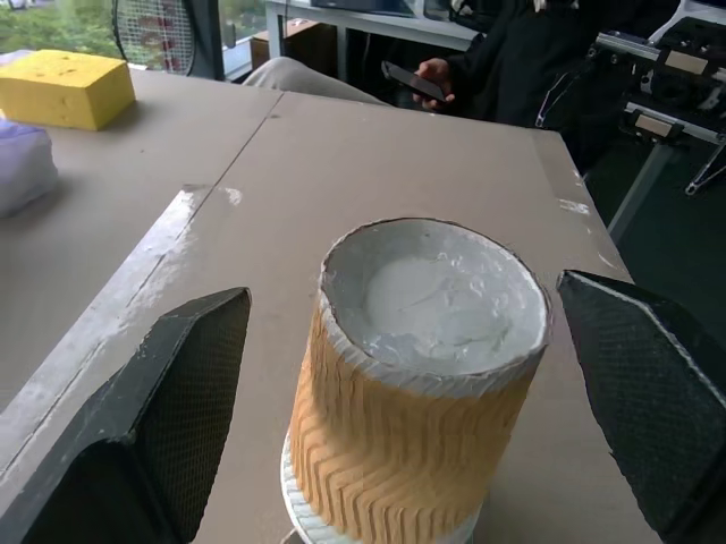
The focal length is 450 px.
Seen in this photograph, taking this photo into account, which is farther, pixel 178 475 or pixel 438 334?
pixel 438 334

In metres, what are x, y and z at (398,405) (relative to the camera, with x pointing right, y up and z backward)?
(0.007, -0.029, -0.097)

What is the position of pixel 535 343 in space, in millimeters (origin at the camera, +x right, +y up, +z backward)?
(39, -17, -104)

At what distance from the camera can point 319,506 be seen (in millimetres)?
132

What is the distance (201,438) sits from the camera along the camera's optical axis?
0.072 metres

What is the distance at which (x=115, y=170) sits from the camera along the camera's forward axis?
1.380ft

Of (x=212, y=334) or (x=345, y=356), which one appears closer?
(x=212, y=334)

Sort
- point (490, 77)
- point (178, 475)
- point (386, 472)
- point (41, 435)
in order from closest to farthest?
point (178, 475) < point (386, 472) < point (41, 435) < point (490, 77)

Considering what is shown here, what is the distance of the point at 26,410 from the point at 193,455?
0.229 m

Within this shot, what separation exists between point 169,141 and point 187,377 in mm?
472

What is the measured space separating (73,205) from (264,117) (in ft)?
0.813

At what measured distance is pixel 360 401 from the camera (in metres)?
0.101

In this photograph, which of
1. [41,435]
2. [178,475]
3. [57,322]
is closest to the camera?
[178,475]

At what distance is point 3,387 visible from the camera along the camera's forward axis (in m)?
0.243

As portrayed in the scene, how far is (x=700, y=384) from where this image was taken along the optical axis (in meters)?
0.061

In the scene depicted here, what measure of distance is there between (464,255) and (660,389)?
6.2 cm

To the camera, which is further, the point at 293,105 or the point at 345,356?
the point at 293,105

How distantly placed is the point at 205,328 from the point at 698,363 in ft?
0.247

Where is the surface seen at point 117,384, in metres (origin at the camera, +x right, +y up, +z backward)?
(-0.035, -0.016, -0.063)

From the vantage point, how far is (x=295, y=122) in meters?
0.540

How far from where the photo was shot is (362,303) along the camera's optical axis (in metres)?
0.109

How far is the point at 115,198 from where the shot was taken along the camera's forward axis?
1.269 feet

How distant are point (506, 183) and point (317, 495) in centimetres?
42.9
